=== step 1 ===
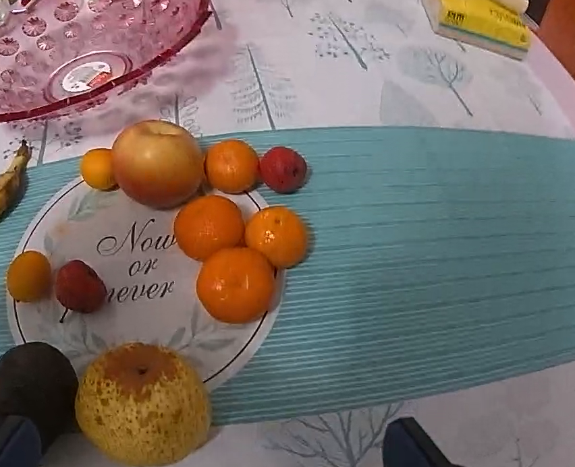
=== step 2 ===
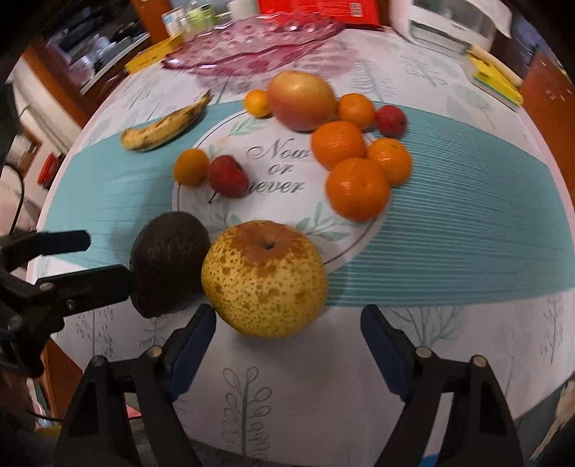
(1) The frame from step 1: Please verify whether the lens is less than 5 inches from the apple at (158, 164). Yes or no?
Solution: no
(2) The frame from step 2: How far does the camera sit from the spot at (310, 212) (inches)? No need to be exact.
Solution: roughly 7 inches
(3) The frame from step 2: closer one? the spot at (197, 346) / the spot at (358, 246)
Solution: the spot at (197, 346)
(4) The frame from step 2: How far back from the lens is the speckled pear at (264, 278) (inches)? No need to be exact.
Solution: roughly 4 inches
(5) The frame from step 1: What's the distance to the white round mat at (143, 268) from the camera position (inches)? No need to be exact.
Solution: roughly 11 inches
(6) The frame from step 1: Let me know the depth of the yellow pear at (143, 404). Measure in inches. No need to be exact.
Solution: roughly 7 inches
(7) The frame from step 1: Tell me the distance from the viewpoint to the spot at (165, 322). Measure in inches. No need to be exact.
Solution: roughly 10 inches
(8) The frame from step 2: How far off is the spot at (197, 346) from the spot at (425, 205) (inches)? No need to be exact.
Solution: roughly 8 inches
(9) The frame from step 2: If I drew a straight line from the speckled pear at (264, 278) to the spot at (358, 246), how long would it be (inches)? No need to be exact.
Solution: roughly 3 inches
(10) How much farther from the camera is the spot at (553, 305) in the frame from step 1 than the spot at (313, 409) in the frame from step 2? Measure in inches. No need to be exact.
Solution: 6 inches
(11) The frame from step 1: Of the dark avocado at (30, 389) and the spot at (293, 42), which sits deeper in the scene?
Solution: the spot at (293, 42)
